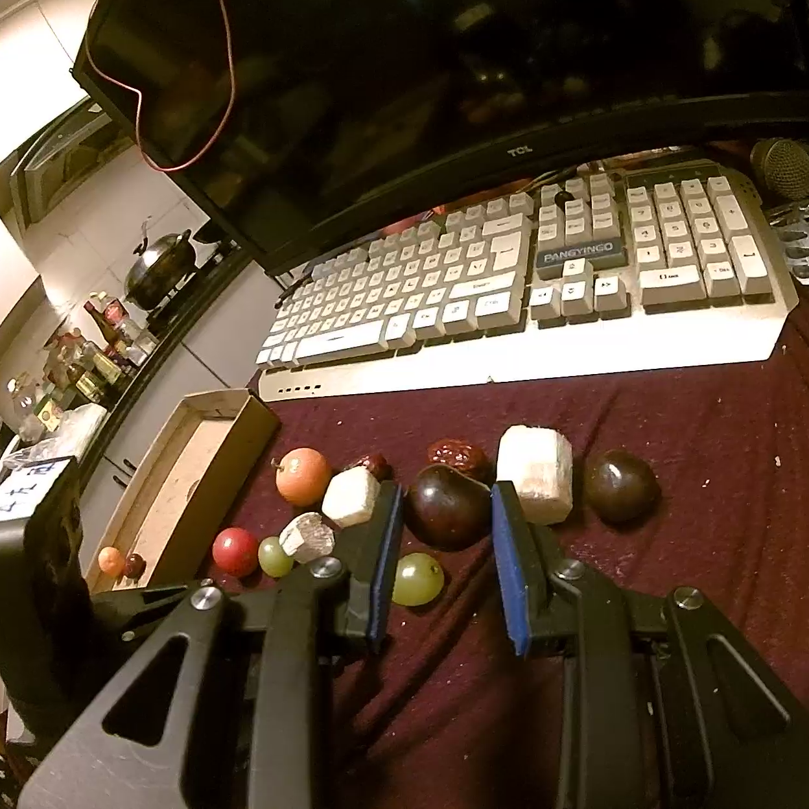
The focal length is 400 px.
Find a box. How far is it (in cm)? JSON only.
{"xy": [209, 421], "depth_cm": 39.3}
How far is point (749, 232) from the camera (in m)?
0.15
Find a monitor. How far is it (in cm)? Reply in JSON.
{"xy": [392, 93], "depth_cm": 22.8}
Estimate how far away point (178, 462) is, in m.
0.37
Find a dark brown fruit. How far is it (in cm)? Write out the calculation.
Pixel: (450, 505)
Opposite edges: (431, 545), (467, 476)
Apparent size = sqrt((467 - 431)**2 + (545 - 476)**2) = 78 px
True size ~ 2.3 cm
Depth = focal length * true size / apparent size = 400 * 2.3 / 78 = 11.8 cm
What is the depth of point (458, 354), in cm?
23.6
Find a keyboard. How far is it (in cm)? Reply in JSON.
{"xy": [651, 269], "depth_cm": 17.4}
